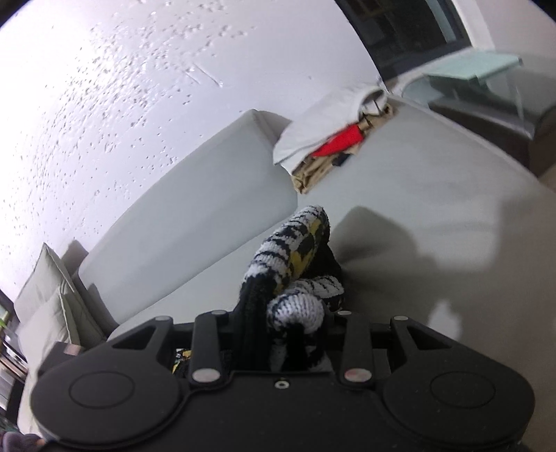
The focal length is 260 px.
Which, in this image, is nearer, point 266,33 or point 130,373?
point 130,373

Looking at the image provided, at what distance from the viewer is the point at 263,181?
588 mm

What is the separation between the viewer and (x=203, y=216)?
63.2 centimetres

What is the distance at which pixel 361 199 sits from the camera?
0.345 m

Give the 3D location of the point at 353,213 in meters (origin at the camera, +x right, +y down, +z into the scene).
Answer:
(0.097, -0.037, 0.345)

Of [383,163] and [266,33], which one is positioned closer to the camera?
[383,163]

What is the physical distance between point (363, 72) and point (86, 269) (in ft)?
3.782

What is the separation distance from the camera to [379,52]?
61.1 centimetres

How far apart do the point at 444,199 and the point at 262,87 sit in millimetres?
566

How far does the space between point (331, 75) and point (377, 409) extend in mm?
737

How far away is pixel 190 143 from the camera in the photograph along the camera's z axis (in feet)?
2.243

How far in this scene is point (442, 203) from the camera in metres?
0.240

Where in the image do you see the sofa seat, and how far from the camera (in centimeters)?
(434, 195), 25.2 centimeters

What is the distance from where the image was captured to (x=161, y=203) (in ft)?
2.115

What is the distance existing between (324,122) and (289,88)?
26.6 centimetres

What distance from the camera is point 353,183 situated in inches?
14.79

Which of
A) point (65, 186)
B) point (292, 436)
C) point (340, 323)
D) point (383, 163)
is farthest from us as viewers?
point (65, 186)

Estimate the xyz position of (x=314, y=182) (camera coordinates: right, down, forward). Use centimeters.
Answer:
(6.0, -11.0, 47.6)
